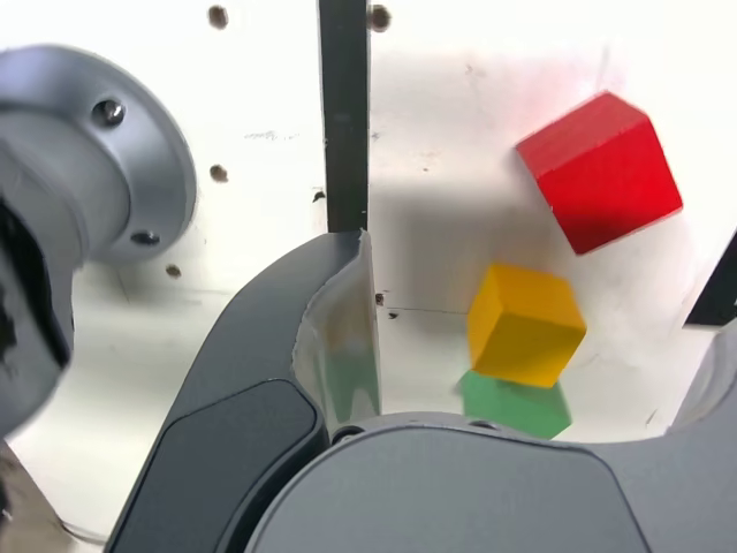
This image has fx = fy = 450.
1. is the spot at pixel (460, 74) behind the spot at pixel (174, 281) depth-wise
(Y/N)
N
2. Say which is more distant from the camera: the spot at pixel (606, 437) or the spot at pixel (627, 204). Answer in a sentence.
Of the spot at pixel (606, 437) and the spot at pixel (627, 204), the one sitting further away is the spot at pixel (606, 437).
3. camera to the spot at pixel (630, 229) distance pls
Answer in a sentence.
The estimated depth of the spot at pixel (630, 229) from the camera is 16.7 centimetres.
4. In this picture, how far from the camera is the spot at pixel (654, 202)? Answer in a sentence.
The spot at pixel (654, 202) appears at a camera distance of 16.1 centimetres.
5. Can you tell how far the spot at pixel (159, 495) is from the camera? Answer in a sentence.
From the viewpoint of this photo, the spot at pixel (159, 495) is 6.1 centimetres away.
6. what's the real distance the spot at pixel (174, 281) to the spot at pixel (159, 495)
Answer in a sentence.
Measured point to point, the spot at pixel (174, 281) and the spot at pixel (159, 495) are 21.2 centimetres apart.
